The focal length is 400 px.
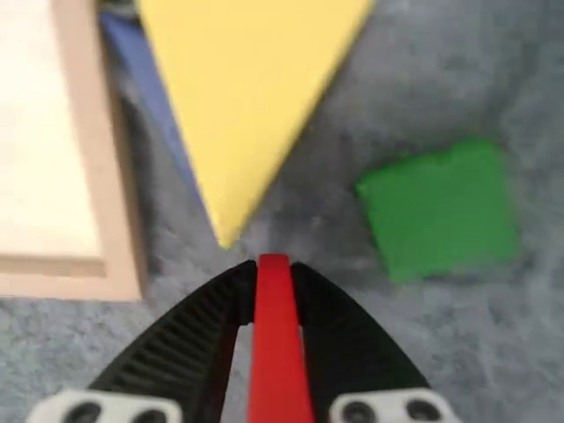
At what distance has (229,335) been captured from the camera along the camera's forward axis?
0.341ft

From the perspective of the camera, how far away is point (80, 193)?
5.02 inches

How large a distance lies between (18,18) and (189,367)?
0.325 ft

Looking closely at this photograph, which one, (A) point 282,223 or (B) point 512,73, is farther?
(A) point 282,223

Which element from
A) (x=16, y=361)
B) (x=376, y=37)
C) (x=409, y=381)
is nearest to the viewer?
(x=409, y=381)

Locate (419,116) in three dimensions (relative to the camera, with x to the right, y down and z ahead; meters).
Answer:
(0.041, -0.026, 0.115)

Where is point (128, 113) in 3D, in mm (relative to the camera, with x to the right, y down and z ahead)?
(-44, -28, 117)

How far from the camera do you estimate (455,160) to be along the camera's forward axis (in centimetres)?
11.4

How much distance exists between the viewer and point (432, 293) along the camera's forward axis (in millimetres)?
145

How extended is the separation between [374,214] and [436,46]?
49 millimetres

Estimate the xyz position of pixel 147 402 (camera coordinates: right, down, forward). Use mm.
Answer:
(-24, 36, 74)

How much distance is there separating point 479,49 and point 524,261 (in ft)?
0.243

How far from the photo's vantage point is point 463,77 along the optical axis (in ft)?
0.359

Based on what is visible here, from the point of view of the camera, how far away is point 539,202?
12.7 cm

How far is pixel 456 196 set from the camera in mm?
118

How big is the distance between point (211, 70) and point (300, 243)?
6.4cm

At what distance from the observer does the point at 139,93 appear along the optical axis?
4.50 inches

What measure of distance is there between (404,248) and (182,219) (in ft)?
0.239

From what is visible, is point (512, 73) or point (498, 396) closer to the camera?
point (512, 73)

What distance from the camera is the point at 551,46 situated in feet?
0.344

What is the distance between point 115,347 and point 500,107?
16.2 cm

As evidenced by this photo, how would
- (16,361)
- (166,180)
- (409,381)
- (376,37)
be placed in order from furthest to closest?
(16,361), (166,180), (376,37), (409,381)
